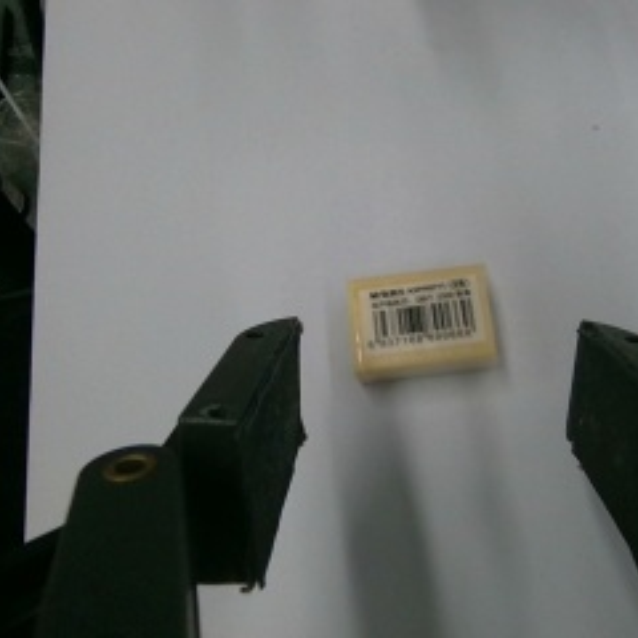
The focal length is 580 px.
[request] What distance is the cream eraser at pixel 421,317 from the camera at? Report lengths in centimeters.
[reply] I'd estimate 13.1 centimeters.
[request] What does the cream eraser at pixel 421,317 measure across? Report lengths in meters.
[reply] Around 0.031 meters across.
